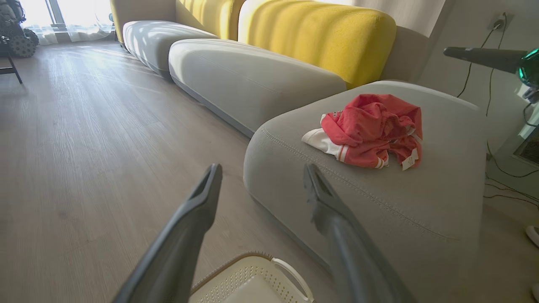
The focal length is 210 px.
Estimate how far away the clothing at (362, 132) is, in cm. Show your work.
Actual size ≈ 15.4 cm
Endpoints: (360, 165), (365, 94)
Apparent size = √((365 - 360)² + (165 - 94)²) = 71 px
Distance from the camera = focal length × actual size / apparent size = 210 × 15.4 / 71 = 45.5 cm
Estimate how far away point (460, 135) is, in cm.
62.2
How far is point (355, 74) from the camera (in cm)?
110.8
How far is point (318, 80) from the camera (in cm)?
98.9
